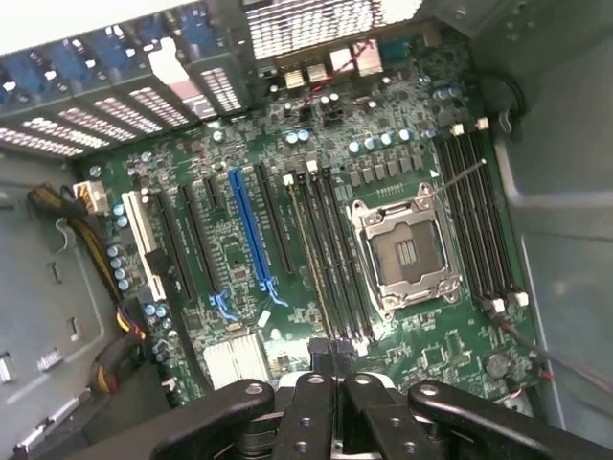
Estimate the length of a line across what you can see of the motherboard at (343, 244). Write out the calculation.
Physical size ≈ 30.8 cm
Endpoints: (139, 299), (504, 202)
Size in pixels = √((504 − 139)² + (299 − 202)²) = 378 px
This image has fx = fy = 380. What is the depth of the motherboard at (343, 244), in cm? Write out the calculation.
Distance = focal length × physical size ÷ size in pixels = 380 × 30.8 ÷ 378 = 31.0 cm
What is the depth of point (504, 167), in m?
0.308
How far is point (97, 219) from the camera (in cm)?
29.8
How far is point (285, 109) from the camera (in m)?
0.290
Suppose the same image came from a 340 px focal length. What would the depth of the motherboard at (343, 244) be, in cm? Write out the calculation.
Distance = focal length × physical size ÷ size in pixels = 340 × 30.8 ÷ 378 = 27.7 cm
